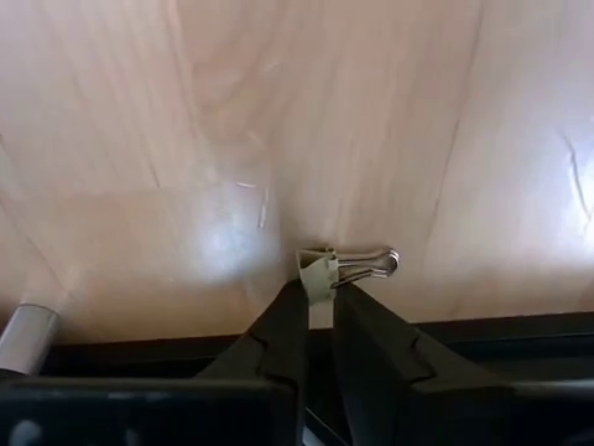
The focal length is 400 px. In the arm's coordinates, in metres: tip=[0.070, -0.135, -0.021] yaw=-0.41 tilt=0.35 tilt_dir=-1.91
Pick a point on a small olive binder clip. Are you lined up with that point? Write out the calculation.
Small olive binder clip: at (321, 265)
Going straight down, the gripper lands at: (306, 297)
Gap right in the image ~ 0.002 m
Gap up in the image ~ 0.015 m
Image right, in the arm's axes = (cos(yaw), sin(yaw)) = (cos(-0.41), sin(-0.41)) = (0.917, -0.399)
Image up, in the arm's axes = (-sin(yaw), cos(yaw)) = (0.399, 0.917)
Move = gap right * image right + gap up * image up = 0.002 * (0.917, -0.399) + 0.015 * (0.399, 0.917) = (0.008, 0.013) m
Target = tip + move = (0.070, -0.135) + (0.008, 0.013) = (0.078, -0.122) m
Length of the move = sqrt(0.008**2 + 0.013**2) = 0.015 m
Lined up (within 0.02 m)? 0.015 < 0.02, so yes
